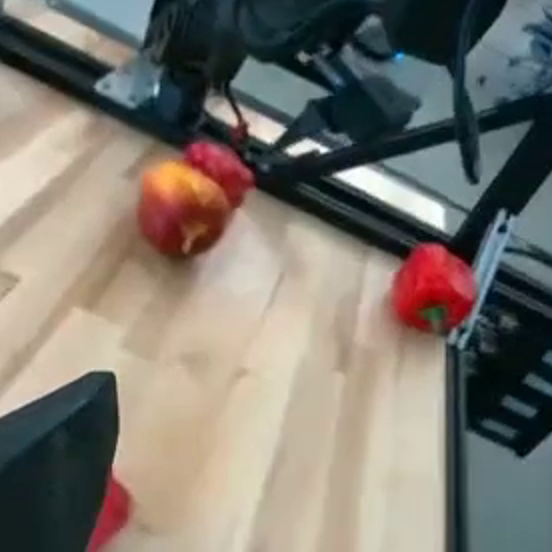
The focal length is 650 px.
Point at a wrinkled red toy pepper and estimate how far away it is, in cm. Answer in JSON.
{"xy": [211, 157], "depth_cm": 61.1}
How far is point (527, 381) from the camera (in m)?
0.792
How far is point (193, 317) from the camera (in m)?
0.532
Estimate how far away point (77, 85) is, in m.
0.698
